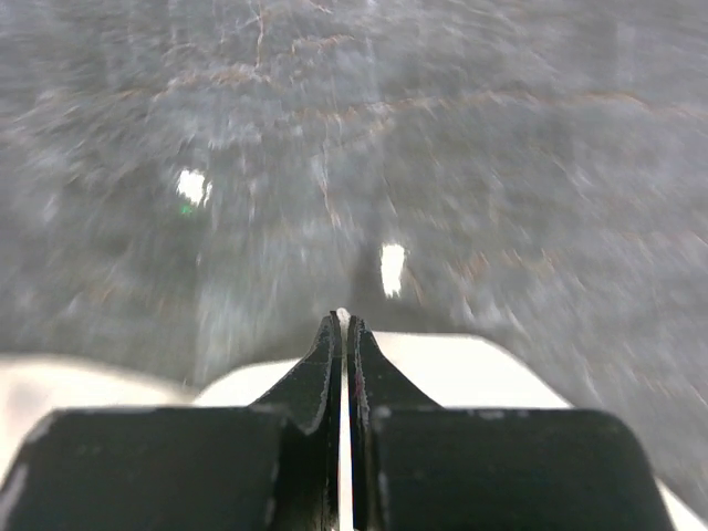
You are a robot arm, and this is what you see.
**Need depth of pixel 142,254 from the camera. Give it in inches.**
6.8 in

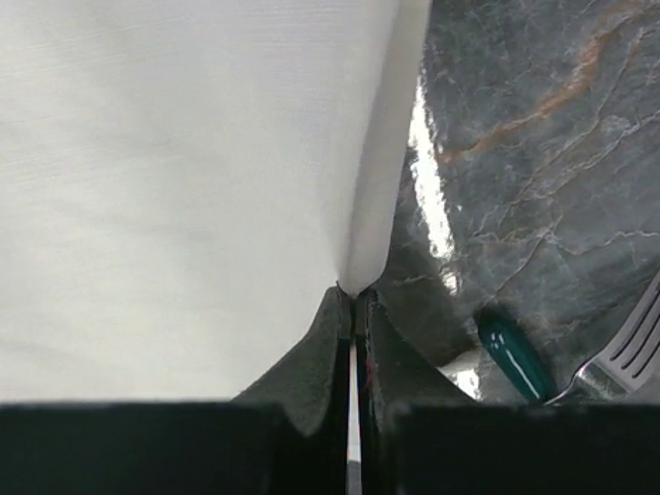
**Need depth of pixel 649,117 from the camera. Give it in inches.**
7.4 in

